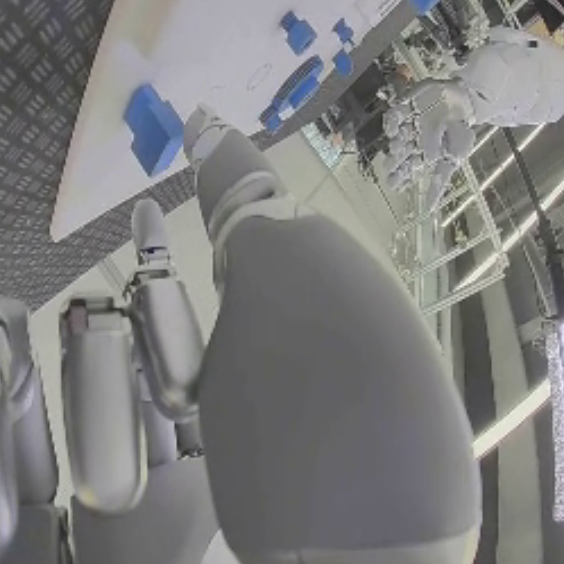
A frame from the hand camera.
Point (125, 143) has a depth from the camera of 119 millimetres.
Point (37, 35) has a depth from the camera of 48 millimetres.
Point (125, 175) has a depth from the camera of 146 millimetres.
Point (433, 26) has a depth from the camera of 719 millimetres.
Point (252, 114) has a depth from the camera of 243 millimetres.
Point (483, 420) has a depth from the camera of 2277 millimetres.
